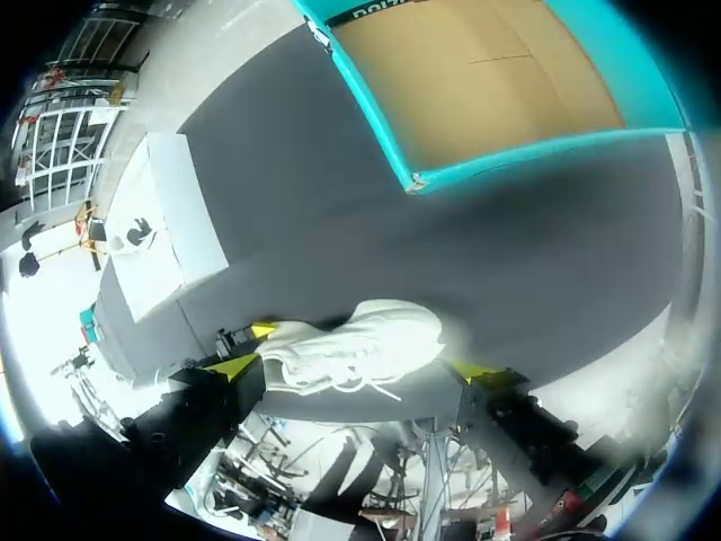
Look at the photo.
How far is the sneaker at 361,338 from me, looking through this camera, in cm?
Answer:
26.3cm
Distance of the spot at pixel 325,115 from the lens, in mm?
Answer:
258mm
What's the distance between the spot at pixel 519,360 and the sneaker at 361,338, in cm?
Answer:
26.0cm
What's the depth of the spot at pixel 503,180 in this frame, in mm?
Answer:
224mm
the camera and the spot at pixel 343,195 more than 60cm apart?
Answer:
no
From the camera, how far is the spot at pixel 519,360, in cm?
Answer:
28.6cm
